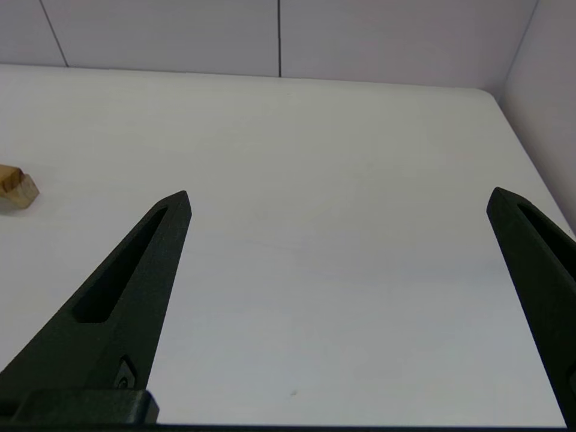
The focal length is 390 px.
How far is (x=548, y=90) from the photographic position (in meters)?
0.552

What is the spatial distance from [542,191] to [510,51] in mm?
306

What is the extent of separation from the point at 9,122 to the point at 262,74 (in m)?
0.413

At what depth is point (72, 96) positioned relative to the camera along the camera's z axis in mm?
667

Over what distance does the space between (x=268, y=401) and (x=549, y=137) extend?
532mm

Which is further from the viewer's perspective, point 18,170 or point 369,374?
point 18,170

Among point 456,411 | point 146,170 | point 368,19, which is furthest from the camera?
point 368,19

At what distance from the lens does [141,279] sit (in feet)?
0.288

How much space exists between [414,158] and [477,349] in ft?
0.932

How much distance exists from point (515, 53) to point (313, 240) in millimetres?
524

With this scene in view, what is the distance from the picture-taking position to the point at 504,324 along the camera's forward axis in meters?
0.340

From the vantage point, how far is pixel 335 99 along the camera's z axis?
66.1cm

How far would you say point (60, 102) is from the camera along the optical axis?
652 mm

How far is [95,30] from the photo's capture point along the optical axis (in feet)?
2.266

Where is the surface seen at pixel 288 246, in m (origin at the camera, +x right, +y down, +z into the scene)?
(0.001, 0.032, 0.411)

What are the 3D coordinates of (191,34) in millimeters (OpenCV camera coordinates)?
(-168, -315, 678)

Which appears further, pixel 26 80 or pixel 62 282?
pixel 26 80

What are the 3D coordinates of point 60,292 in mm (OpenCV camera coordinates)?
(-214, 72, 370)

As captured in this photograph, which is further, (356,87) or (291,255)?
(356,87)

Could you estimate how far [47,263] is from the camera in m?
0.396

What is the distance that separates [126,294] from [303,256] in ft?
1.059

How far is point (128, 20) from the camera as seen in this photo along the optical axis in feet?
2.204

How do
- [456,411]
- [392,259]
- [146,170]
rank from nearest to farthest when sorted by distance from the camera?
[456,411], [392,259], [146,170]
